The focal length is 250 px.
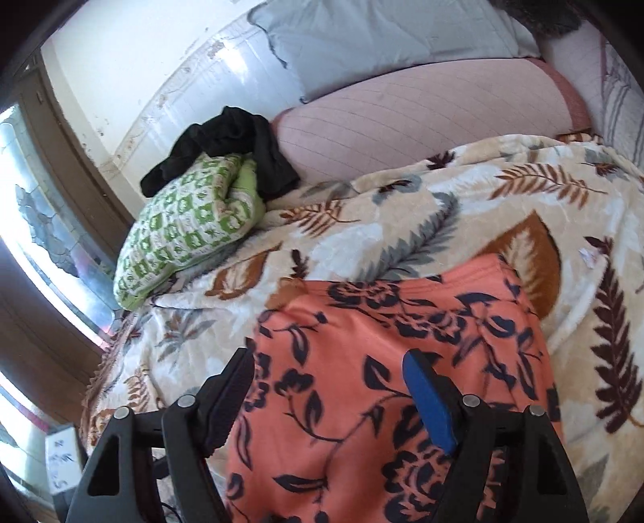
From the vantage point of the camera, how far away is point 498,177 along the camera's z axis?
0.279 m

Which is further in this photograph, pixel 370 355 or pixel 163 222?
pixel 163 222

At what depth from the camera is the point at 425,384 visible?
0.086 metres

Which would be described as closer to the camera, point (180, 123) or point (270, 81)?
point (270, 81)

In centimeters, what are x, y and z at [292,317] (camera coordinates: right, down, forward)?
(-2.9, 2.8, 20.3)

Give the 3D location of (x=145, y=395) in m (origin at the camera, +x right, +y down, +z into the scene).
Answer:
(-0.311, 0.193, 0.308)

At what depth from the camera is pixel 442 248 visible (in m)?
0.258

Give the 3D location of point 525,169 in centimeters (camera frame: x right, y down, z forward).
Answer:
(30.8, -17.6, 25.9)

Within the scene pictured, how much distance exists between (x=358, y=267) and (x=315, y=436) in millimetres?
209

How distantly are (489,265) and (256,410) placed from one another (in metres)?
0.214

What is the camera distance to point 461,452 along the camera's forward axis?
49mm

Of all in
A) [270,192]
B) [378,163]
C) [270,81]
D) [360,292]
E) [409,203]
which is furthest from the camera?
[270,81]

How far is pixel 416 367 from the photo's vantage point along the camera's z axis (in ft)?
0.325

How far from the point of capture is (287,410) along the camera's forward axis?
0.493 feet

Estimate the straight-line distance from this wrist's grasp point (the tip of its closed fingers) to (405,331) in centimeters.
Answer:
6.8

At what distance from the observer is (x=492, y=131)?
0.991 ft

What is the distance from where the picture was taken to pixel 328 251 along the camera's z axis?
340mm

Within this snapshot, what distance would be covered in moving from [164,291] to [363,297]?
0.554m

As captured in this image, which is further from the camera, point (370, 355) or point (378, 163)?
point (378, 163)

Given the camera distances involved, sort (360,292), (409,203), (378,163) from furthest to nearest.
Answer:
(378,163) > (409,203) > (360,292)

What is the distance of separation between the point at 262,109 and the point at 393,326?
30.06 inches

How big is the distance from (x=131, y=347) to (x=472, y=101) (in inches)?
35.96

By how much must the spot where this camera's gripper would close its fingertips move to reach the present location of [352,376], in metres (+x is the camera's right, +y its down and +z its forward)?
(0.016, 0.024, 0.025)

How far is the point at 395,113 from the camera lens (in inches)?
13.97

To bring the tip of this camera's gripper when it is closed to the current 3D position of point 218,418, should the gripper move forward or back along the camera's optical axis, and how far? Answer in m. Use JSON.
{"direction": "back", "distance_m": 0.059}

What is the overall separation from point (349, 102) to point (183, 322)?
53.1 centimetres

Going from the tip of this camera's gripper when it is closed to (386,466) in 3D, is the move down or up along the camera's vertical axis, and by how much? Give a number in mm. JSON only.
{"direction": "down", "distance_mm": 66}
